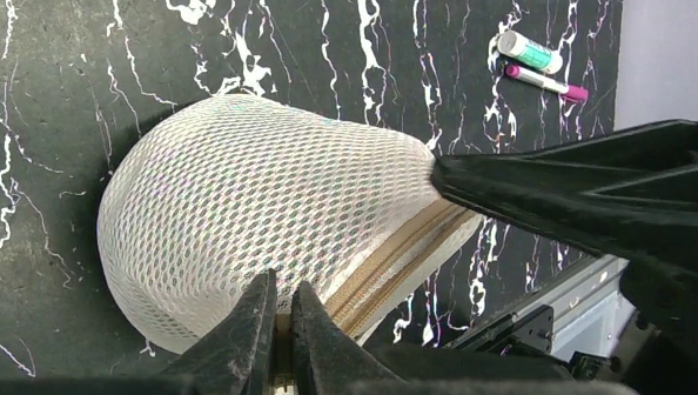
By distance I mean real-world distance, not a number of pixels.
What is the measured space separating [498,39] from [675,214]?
0.375 m

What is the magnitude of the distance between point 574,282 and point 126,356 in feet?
1.804

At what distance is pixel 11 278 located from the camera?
23.1 cm

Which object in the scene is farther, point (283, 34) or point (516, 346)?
point (516, 346)

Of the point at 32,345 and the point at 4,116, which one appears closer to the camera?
the point at 4,116

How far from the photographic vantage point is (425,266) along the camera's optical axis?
0.567 feet

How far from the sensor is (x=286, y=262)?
0.167m

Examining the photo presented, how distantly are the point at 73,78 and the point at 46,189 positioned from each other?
0.057 m

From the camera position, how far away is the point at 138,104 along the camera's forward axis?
0.860 ft

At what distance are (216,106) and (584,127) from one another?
0.477 m

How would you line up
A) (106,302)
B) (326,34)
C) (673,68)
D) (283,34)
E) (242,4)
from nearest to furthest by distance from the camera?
(106,302), (242,4), (283,34), (326,34), (673,68)

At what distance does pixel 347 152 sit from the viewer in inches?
7.81

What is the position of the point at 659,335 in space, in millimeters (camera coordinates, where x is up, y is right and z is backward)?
(-46, 101, -176)

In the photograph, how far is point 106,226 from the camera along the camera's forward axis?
0.229 m

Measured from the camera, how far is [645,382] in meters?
0.182

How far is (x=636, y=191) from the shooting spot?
140 mm

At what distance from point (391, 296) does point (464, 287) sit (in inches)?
13.87

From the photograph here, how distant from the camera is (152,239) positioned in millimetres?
203

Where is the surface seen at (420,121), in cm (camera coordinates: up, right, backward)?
(6.0, 5.5, -41.6)

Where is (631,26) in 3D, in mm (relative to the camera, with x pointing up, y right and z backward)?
(196, 323, -631)

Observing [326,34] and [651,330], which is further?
[326,34]

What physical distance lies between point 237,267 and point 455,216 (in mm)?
77

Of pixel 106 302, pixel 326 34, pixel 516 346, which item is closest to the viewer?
pixel 106 302
